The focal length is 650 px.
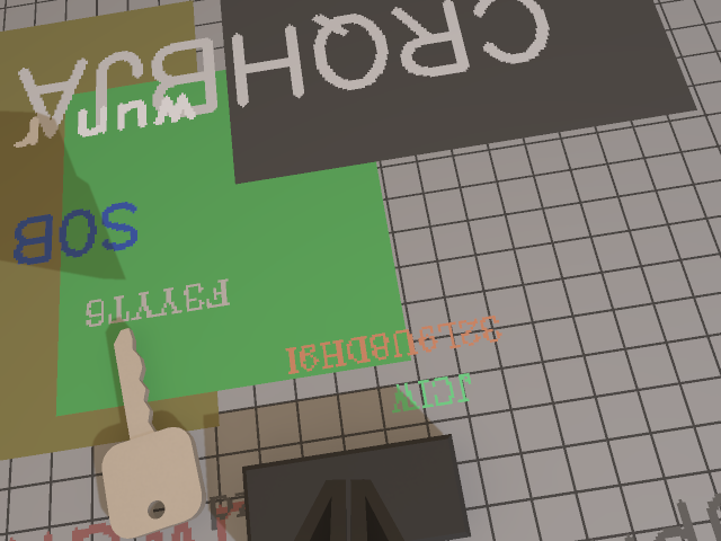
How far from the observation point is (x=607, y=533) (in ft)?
0.470

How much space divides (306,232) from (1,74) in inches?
4.42

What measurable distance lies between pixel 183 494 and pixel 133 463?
0.047 ft

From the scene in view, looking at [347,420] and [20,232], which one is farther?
[20,232]

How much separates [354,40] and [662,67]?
0.295 feet

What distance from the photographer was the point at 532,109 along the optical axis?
184 mm

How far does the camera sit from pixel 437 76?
190mm

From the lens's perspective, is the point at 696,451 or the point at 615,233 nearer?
the point at 696,451

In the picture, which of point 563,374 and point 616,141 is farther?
point 616,141

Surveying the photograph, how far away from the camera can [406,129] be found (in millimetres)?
185

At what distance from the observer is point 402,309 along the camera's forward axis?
16.5 centimetres

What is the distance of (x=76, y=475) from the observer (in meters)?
0.155

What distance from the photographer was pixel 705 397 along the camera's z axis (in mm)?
152

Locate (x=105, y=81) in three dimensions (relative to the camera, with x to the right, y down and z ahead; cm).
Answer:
(-7.8, -5.7, 19.8)

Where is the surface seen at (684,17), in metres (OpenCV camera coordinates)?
(0.096, -0.075, 0.192)

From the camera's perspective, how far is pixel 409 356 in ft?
0.527

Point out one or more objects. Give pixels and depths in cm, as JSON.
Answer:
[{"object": "block", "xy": [394, 471], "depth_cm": 14.0}, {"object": "key", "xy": [149, 460], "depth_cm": 15.2}]

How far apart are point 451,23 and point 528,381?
11.0cm
